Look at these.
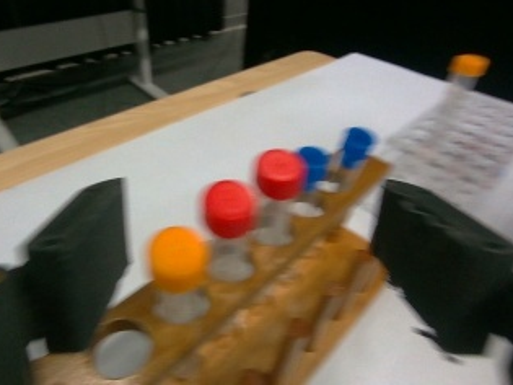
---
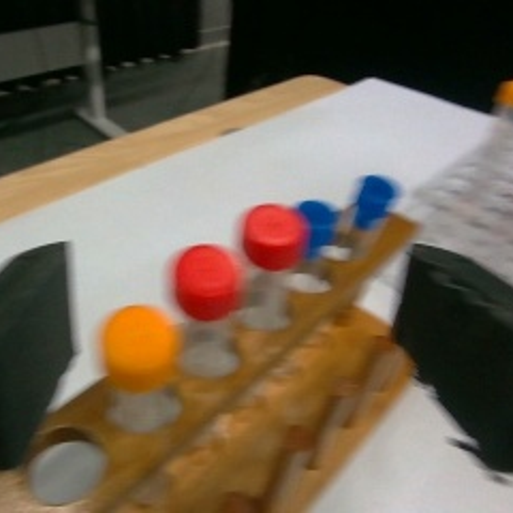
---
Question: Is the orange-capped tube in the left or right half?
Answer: left

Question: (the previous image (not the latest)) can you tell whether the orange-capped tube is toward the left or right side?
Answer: left

